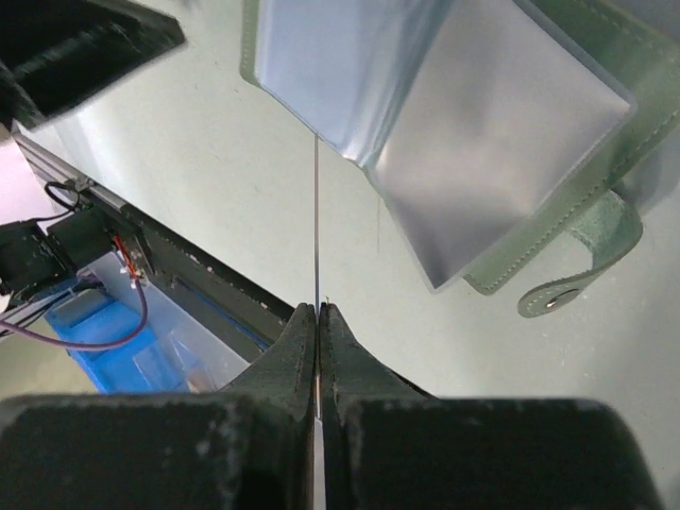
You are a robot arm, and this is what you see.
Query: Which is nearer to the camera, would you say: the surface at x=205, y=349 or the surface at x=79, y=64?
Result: The surface at x=79, y=64
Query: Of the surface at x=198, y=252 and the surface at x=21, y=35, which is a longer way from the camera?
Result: The surface at x=198, y=252
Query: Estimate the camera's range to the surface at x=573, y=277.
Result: 16.0 centimeters
